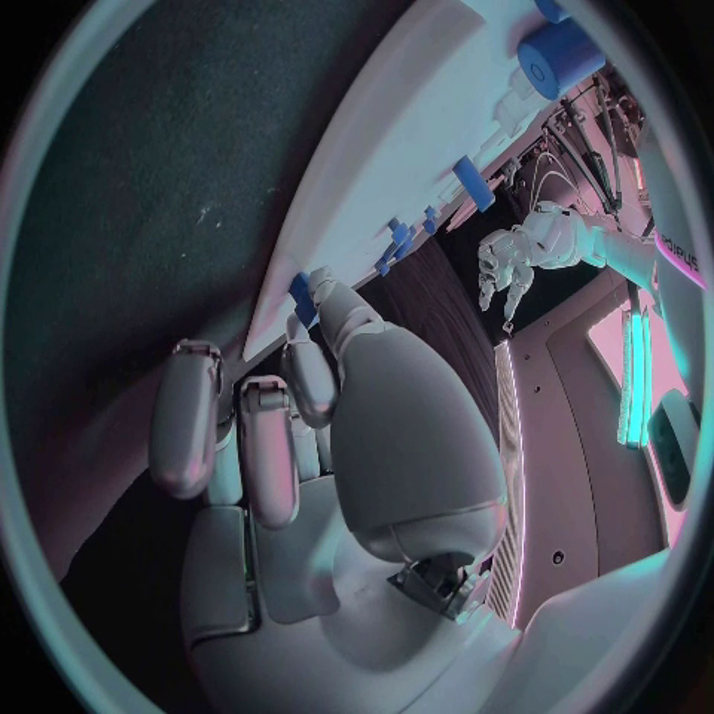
The distance between the camera and the point at (446, 250) comes out to 2.4 m.
The distance between the camera and the point at (491, 316) comes out to 2.4 m.
The distance between the camera and the point at (415, 299) comes out to 1.3 m.
The distance between the camera and the point at (411, 313) comes out to 1.2 m.
